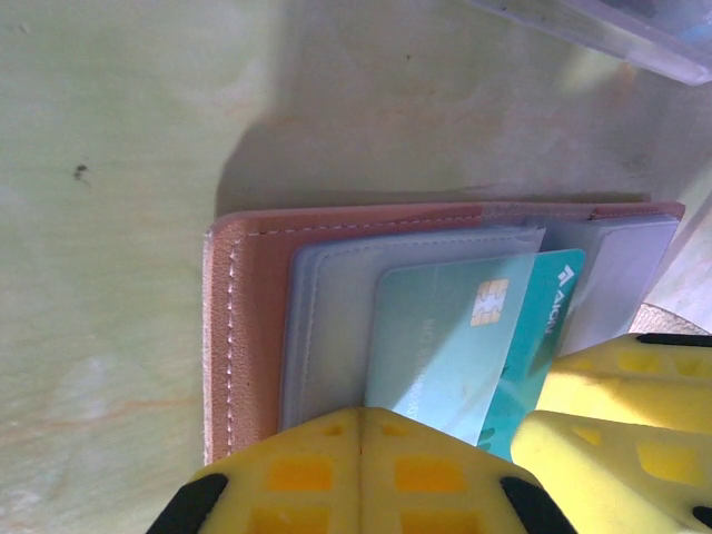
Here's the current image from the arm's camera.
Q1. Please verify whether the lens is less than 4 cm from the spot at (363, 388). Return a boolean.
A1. False

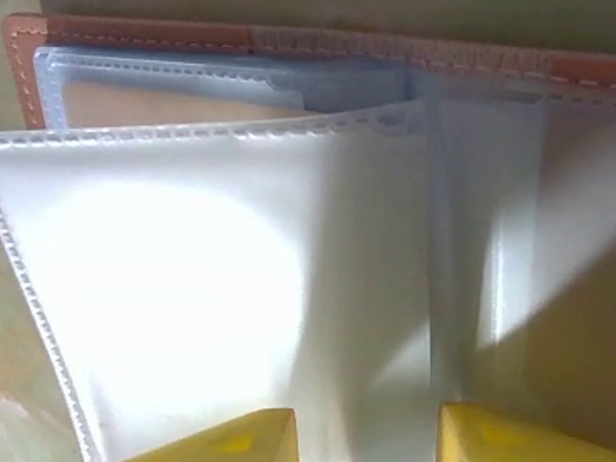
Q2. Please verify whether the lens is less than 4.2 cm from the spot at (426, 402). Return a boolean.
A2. False

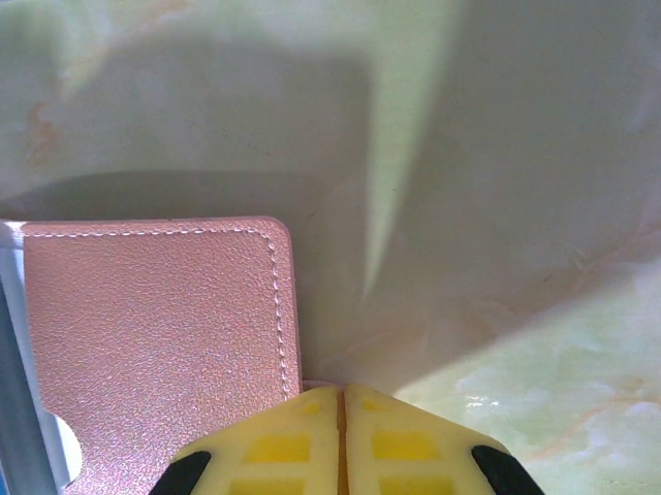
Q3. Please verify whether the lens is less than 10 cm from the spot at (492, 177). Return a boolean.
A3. True

